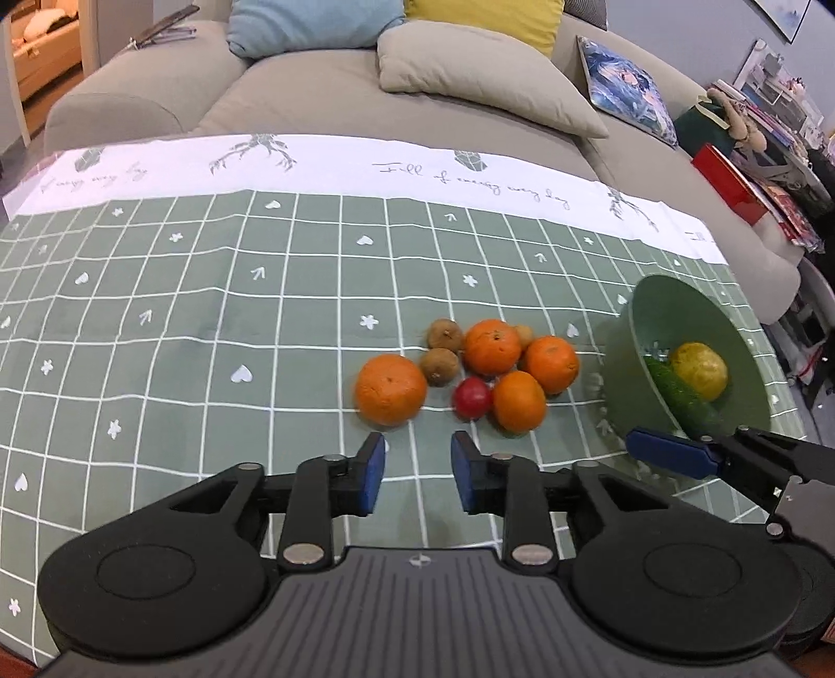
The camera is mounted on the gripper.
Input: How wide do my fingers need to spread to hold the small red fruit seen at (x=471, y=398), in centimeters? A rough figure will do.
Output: 3
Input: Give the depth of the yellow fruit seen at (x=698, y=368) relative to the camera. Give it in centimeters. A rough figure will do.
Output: 29
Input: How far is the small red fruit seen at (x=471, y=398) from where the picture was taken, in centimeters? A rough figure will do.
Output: 26
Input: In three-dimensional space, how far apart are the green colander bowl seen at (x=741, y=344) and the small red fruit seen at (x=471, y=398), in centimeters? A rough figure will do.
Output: 29
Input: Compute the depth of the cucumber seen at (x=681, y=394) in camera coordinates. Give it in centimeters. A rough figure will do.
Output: 24
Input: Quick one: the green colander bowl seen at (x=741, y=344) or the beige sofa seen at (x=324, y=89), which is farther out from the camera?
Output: beige sofa
